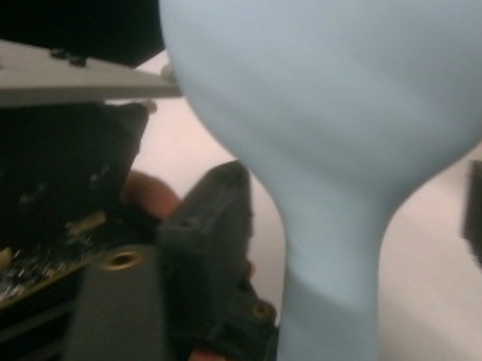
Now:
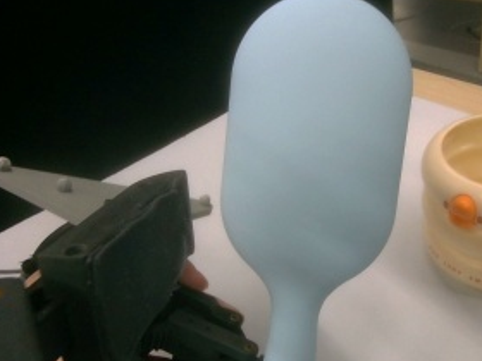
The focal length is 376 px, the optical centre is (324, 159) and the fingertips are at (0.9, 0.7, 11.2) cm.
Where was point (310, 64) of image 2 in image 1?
out of view
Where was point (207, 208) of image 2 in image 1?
[172, 84]
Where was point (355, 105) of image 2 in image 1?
out of view
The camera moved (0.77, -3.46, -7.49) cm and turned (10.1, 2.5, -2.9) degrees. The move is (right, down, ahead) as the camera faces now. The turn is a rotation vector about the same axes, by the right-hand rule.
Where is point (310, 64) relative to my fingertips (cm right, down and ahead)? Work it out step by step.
In image 1: out of view, so can't triangulate
Depth ≈ 12.5 cm
Right of the camera = (x - centre x) × depth / focal length = (310 - 324) × 12.5 / 376 = -0.5 cm
Down from the camera = (y - centre y) × depth / focal length = (64 - 159) × 12.5 / 376 = -3.2 cm
From the fingertips = (right, down, depth) - fingertips = (-0.5, -3.2, 12.5) - (0.9, 0.7, 11.2) = (-1.4, -3.9, 1.3) cm
Would the fingertips close on that exact spot? no
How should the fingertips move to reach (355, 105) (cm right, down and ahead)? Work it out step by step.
In image 1: out of view, so can't triangulate
Depth ≈ 12.7 cm
Right of the camera = (x - centre x) × depth / focal length = (355 - 324) × 12.7 / 376 = 1.0 cm
Down from the camera = (y - centre y) × depth / focal length = (105 - 159) × 12.7 / 376 = -1.8 cm
From the fingertips = (right, down, depth) - fingertips = (1.0, -1.8, 12.7) - (0.9, 0.7, 11.2) = (0.1, -2.5, 1.5) cm
Would the fingertips close on that exact spot? no
